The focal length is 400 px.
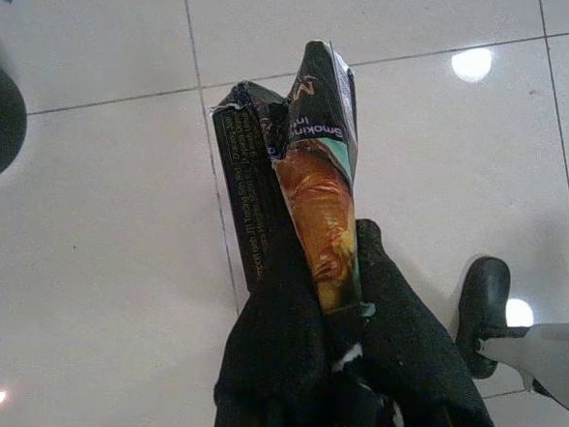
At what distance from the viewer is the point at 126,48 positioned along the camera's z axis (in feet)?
1.928

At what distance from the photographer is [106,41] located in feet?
1.925

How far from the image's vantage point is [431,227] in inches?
23.98

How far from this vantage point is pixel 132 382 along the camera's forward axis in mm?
595

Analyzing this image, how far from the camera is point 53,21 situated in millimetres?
585

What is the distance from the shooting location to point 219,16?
23.10 inches

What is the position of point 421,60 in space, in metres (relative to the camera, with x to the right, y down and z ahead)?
(0.215, -0.240, 0.605)

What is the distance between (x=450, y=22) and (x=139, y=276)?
0.621 meters

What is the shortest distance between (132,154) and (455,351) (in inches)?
23.48

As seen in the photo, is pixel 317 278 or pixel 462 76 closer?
pixel 317 278

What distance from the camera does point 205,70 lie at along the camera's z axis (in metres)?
0.590

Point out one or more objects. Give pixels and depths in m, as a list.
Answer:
- crumpled cigarette pack [293, 176]: 0.078 m
- tiled floor [96, 273]: 0.591 m

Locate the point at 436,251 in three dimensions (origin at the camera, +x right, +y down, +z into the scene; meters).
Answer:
(0.239, 0.061, 0.610)

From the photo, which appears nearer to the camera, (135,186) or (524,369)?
(524,369)

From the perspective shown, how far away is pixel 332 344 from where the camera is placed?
0.062 m

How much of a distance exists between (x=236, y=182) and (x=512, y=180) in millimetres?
619

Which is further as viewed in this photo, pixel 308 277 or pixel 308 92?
pixel 308 92

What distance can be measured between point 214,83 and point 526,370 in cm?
56.8
